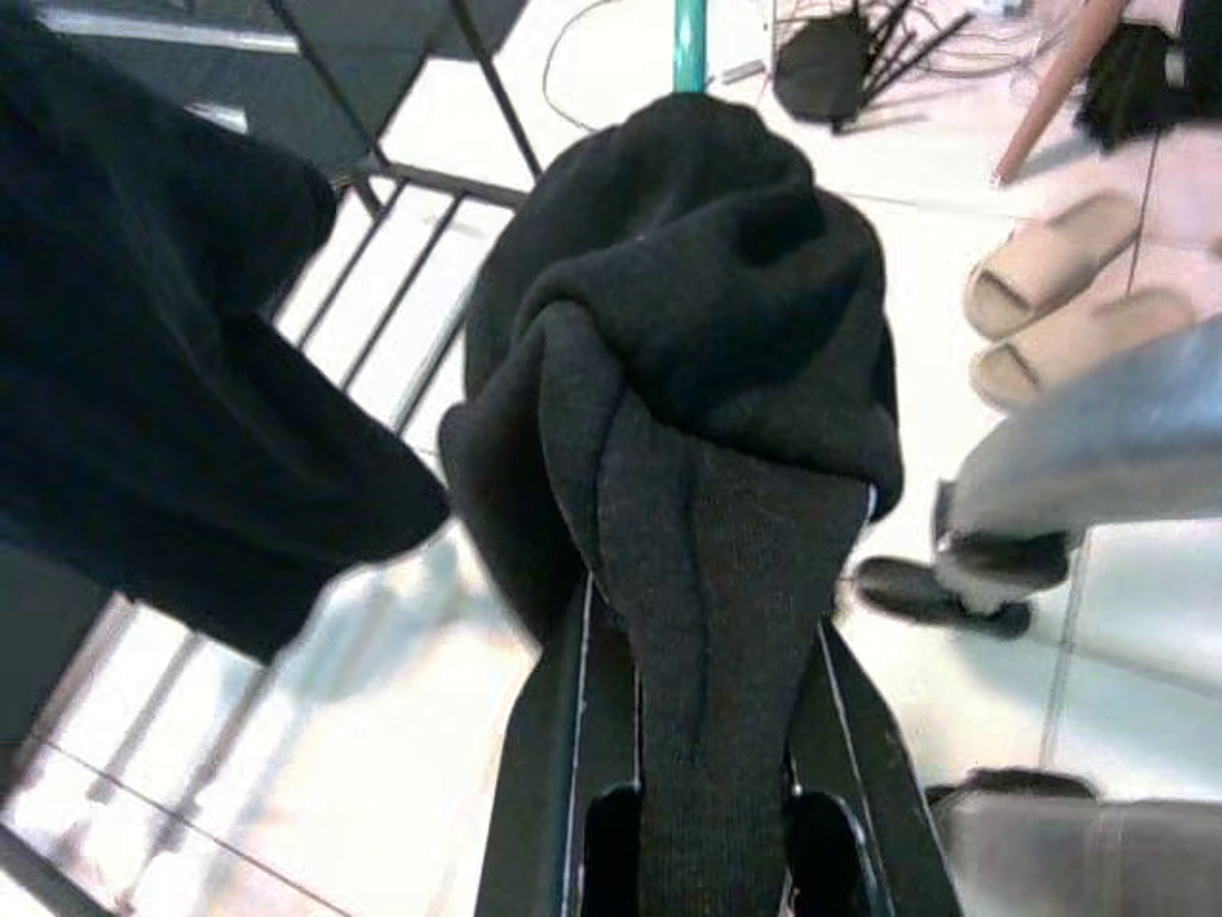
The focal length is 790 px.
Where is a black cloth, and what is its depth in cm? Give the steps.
Position in the image: (673, 430)
Edges: (444, 453), (848, 546)
Size in pixels = sqrt((848 - 444)^2 + (546 - 453)^2) = 415 px
Actual size: about 5.3 cm
Depth = focal length * actual size / size in pixels = 790 * 5.3 / 415 = 10.1 cm
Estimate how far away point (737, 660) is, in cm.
7.3
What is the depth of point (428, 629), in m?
0.971
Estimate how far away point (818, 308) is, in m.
0.108
